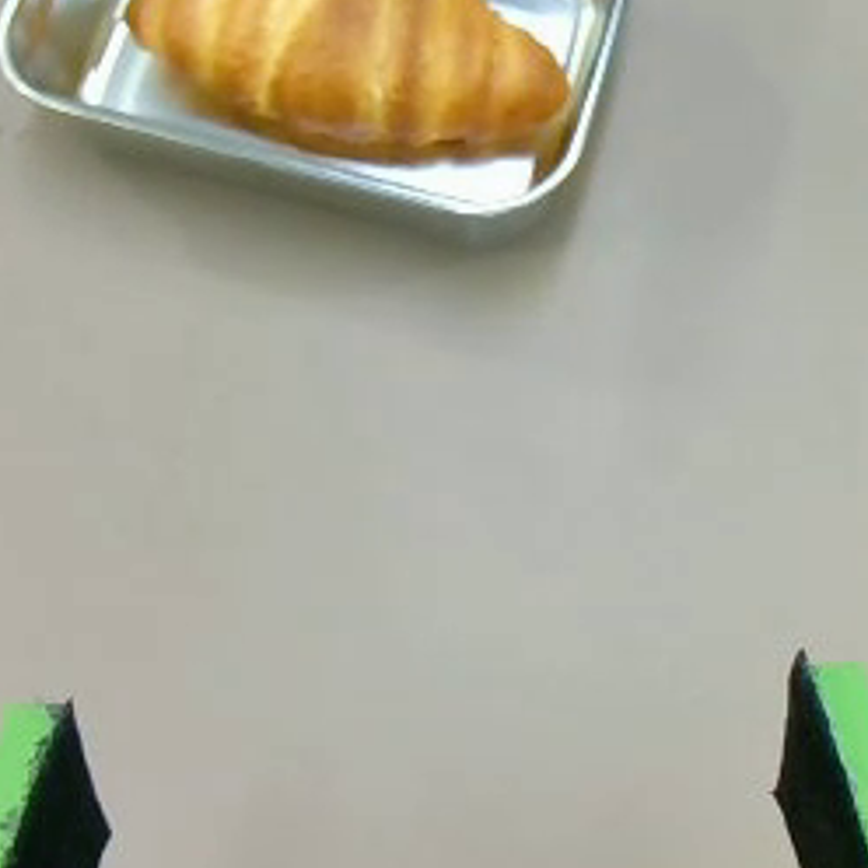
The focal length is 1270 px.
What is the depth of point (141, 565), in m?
0.387
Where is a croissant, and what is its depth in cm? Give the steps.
Pixel: (334, 43)
Endpoints: (141, 42), (533, 42)
Span in pixels = 533 - 141 = 392 px
Real span ~ 12.9 cm
Depth = focal length * real span / span in pixels = 1270 * 12.9 / 392 = 41.8 cm
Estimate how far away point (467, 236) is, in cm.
41.0
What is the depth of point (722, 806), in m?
0.359
